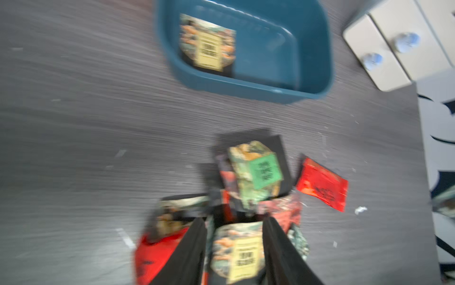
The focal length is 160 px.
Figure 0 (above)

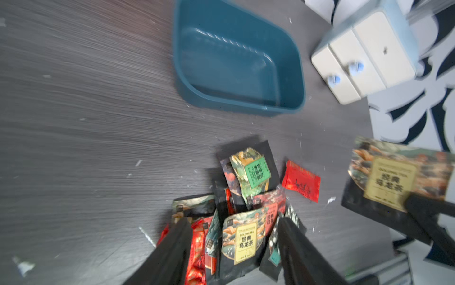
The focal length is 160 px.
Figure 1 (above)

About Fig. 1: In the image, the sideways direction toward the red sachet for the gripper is right.
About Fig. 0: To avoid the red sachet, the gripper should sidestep left.
